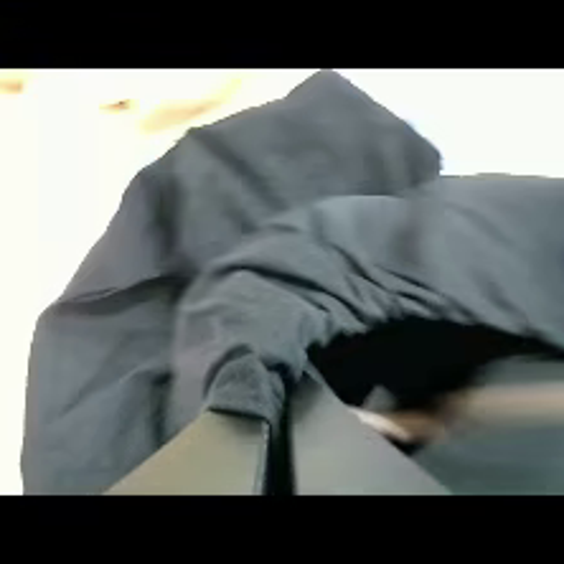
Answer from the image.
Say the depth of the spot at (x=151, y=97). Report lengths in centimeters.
51.9

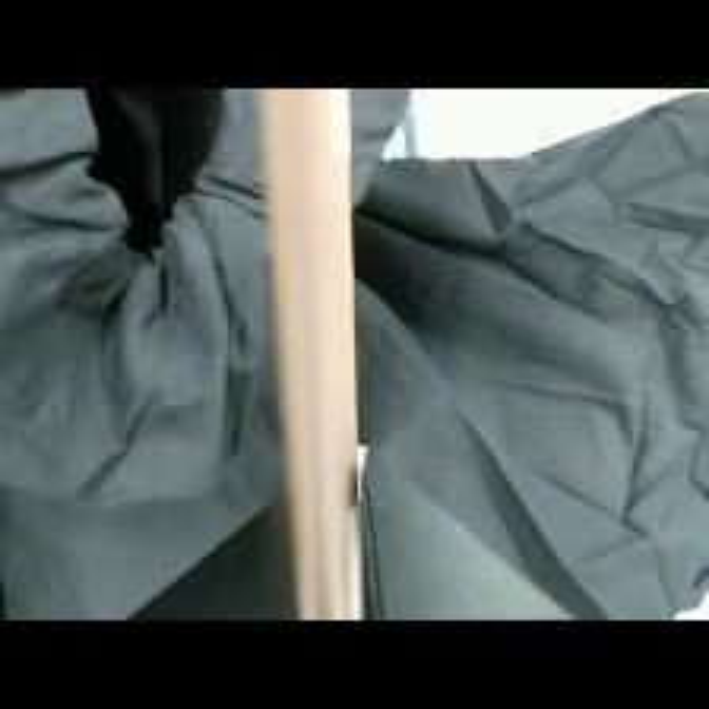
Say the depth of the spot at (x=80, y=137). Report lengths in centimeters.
22.9

